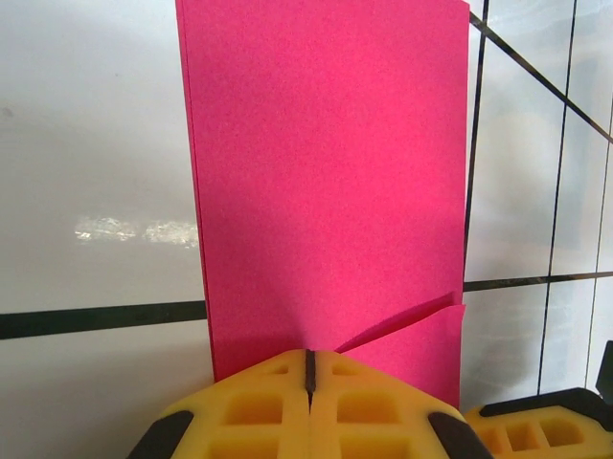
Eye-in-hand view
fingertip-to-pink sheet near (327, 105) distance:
7 centimeters
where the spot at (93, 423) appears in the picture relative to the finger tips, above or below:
below
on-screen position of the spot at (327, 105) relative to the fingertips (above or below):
above
